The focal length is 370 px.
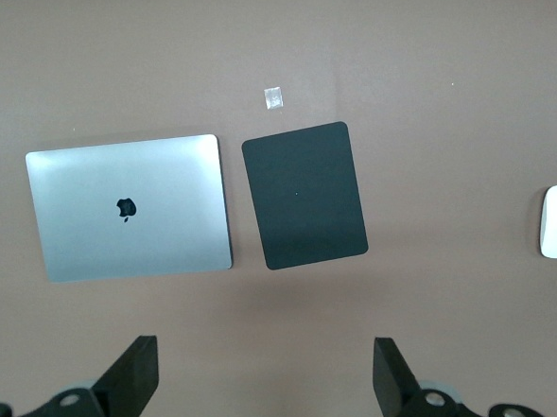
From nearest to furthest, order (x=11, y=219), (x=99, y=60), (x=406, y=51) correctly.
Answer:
(x=406, y=51), (x=99, y=60), (x=11, y=219)

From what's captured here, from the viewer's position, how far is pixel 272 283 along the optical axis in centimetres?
59.4

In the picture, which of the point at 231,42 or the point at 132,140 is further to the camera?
the point at 132,140

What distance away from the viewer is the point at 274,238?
0.579m

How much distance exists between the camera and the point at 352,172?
1.814 ft

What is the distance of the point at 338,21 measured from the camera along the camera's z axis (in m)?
0.517

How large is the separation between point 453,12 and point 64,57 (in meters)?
0.571

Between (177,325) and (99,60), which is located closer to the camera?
(99,60)

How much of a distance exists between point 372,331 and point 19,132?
2.111ft

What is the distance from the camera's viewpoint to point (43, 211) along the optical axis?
58.5 centimetres

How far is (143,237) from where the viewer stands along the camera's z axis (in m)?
0.583

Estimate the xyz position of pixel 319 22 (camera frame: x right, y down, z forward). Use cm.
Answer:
(5.8, -26.6, 51.9)

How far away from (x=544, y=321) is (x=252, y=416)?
511 millimetres

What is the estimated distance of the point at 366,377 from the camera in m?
0.610

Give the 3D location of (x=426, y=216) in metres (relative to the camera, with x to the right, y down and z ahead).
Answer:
(0.228, 0.012, 0.556)

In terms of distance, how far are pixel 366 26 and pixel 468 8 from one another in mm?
144

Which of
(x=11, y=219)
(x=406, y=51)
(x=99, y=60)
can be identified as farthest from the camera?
(x=11, y=219)

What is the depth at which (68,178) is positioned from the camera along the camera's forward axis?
1.883ft

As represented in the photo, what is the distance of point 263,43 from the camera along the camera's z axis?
0.530 metres

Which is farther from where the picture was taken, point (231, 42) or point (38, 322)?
point (38, 322)

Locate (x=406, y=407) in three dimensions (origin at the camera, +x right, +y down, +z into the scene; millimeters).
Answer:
(36, 56, 103)

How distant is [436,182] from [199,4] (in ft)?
1.432

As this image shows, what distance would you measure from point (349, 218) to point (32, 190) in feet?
1.632
